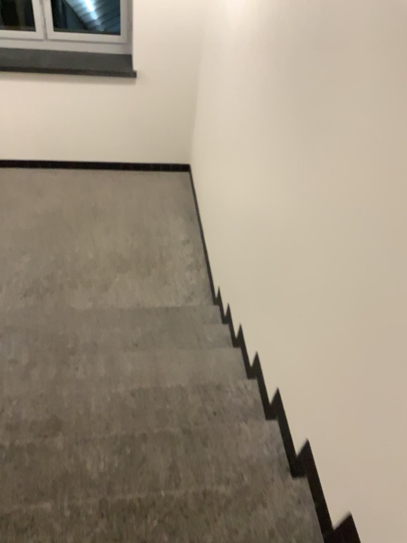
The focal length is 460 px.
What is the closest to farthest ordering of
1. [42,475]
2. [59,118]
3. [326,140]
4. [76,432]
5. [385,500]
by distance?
[385,500] < [326,140] < [42,475] < [76,432] < [59,118]

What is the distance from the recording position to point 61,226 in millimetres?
3887

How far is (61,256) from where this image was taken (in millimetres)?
3629

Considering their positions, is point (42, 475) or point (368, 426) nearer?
point (368, 426)

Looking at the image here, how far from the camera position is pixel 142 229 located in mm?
3977

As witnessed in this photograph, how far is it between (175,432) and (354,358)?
3.07ft

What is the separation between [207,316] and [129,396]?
3.38 feet

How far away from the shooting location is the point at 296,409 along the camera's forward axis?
69.6 inches

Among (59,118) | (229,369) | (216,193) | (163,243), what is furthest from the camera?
(59,118)

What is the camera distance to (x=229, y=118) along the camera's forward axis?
2.88 metres

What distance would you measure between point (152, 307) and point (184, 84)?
2.14 metres

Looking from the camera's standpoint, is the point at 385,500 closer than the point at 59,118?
Yes

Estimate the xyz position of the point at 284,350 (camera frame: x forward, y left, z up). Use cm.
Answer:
(192, -34, -35)

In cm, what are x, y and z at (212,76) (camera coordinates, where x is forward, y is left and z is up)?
(341, -7, 141)

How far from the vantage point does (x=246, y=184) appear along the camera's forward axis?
248 centimetres

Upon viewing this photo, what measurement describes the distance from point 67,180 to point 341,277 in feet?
11.6

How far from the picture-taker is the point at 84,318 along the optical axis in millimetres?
2967

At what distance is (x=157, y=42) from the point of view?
3785 mm

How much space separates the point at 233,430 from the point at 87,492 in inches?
25.2

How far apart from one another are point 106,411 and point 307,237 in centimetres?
118

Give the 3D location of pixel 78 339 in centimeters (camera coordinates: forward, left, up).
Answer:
(273, 74, -44)

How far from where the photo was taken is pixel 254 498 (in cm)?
160

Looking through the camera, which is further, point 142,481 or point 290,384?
point 290,384
